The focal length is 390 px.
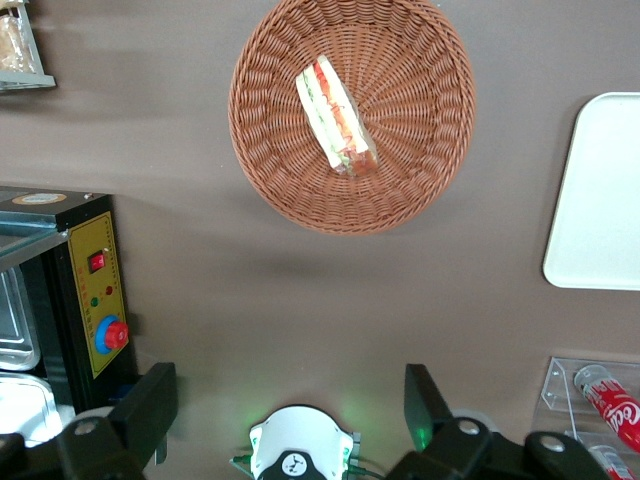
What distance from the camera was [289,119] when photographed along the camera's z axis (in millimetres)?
512

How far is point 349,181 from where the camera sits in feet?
1.75

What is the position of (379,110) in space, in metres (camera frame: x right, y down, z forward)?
(0.072, -0.172, 0.494)

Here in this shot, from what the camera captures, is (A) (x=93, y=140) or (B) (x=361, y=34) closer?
(B) (x=361, y=34)

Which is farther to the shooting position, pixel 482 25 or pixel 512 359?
pixel 512 359

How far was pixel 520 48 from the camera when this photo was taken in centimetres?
47.2

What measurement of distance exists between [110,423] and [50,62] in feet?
1.95

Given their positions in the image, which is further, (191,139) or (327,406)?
(327,406)

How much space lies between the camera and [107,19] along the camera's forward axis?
0.50 m

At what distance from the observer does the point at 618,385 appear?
1.945ft

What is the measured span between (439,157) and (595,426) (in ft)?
1.80

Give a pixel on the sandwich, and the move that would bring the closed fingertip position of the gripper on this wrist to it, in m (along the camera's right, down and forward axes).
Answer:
[334, 118], offset (0.025, -0.189, 0.254)

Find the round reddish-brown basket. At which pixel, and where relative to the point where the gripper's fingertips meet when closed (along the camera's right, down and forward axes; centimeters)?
(269,170), offset (-5.9, -15.2, 35.6)

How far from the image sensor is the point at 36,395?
55.8 cm

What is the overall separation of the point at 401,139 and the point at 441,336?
0.32m

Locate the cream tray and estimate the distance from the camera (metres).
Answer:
(601,200), 0.527 metres

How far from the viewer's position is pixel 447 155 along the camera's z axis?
47.7 centimetres

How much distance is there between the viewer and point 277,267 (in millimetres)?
602

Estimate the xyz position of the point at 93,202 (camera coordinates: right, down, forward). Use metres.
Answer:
(-0.321, -0.060, 0.541)

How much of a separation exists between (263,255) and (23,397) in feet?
1.32

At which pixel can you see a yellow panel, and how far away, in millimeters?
(95, 290), 559 millimeters
